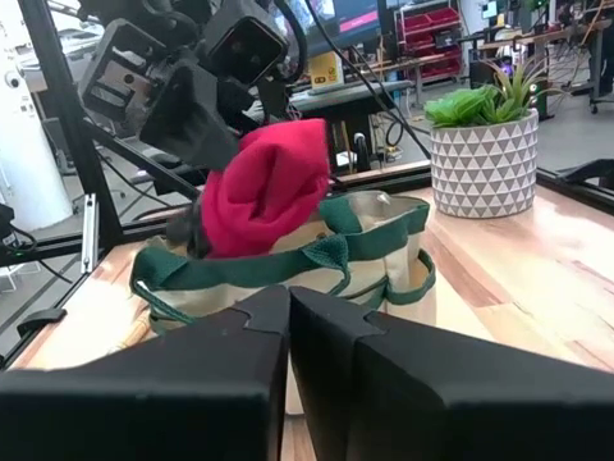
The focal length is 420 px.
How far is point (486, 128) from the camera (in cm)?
51.5
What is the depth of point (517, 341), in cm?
33.7
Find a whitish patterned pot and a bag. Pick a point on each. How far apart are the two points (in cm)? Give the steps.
Whitish patterned pot: at (482, 161), depth ≈ 53.2 cm
Bag: at (352, 256), depth ≈ 23.6 cm
Offset in the image plane ≈ 26.5 cm
Depth offset = 53.2 − 23.6 = 29.6 cm
Total distance = √(offset in the image plane² + depth offset²) = √(26.5² + 29.6²) = 39.7 cm
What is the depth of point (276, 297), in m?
0.09
